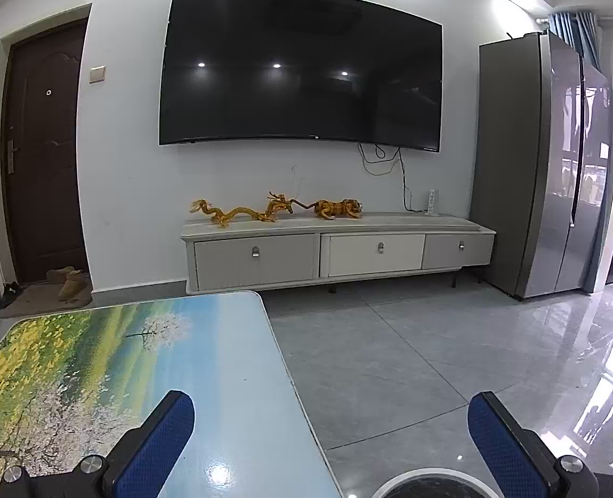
<question>pixel (x=335, y=67) or pixel (x=477, y=177) nearer to camera
Reply in plain English.</question>
<answer>Looks like pixel (x=335, y=67).</answer>
<question>For the log: distance between pixel (x=335, y=67) and pixel (x=477, y=177)? (in meters) No need to be exact. Reply in plain English.</question>
<answer>That's roughly 1.2 metres.</answer>
<question>Determine the additional camera distance of pixel (x=488, y=131) over pixel (x=145, y=413). (in meters) No need to be exact. Reply in plain English.</question>
<answer>Depth difference is 1.6 metres.</answer>
<question>What's the distance to pixel (x=411, y=267) from the camera position? (in meters) No need to be exact. Reply in plain English.</question>
<answer>Estimated at 1.8 metres.</answer>
<question>How far is pixel (x=574, y=202) from me, looking through this camera? (in meters) No need to be exact. Reply in plain English.</question>
<answer>Around 1.6 metres.</answer>
<question>Let me know the depth of pixel (x=64, y=180). (in meters) No need to be exact. Reply in plain English.</question>
<answer>Looks like 1.8 metres.</answer>
